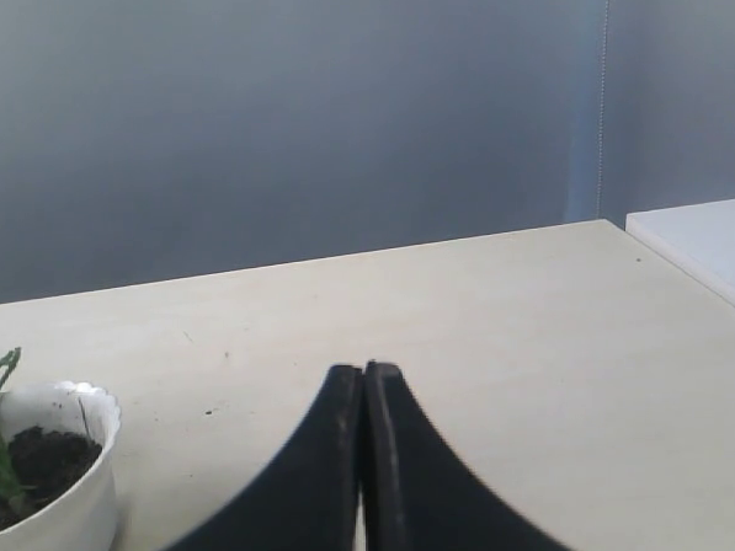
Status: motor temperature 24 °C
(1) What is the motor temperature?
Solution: The motor temperature is 24 °C.
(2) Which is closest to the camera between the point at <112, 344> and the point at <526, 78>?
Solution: The point at <112, 344>.
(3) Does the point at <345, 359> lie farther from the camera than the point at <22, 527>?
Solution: Yes.
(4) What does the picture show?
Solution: It shows a pale tabletop against a grey-blue background, with a white container of dark soil and a green plant at the left edge and dark gripper fingers at the bottom.
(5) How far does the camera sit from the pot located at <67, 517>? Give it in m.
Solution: 0.301 metres.
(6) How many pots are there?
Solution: There is one pot.
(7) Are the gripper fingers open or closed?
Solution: The gripper fingers look closed, with their tips nearly touching.
